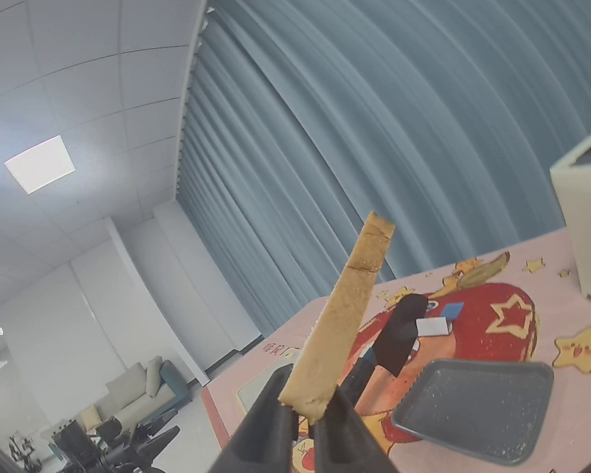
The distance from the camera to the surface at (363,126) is 104.0 cm.
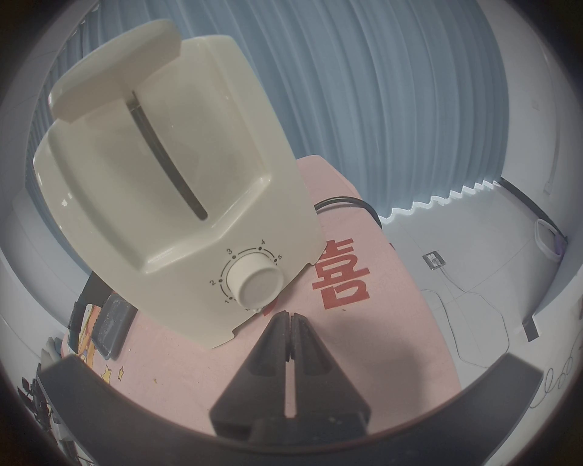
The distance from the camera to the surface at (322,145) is 79.1 cm.
